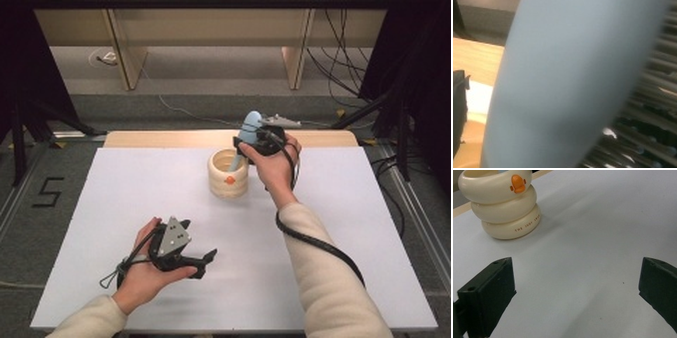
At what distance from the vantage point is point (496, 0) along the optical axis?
187.8 cm

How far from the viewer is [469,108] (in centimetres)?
28.5

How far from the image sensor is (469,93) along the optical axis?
30.2cm

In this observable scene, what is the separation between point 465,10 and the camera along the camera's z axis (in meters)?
1.79

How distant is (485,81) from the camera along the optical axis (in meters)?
0.33

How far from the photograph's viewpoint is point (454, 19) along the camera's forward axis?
4.304ft

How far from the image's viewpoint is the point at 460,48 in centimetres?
39.5

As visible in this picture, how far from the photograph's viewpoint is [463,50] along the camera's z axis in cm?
39.1

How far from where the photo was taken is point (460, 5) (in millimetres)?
1857
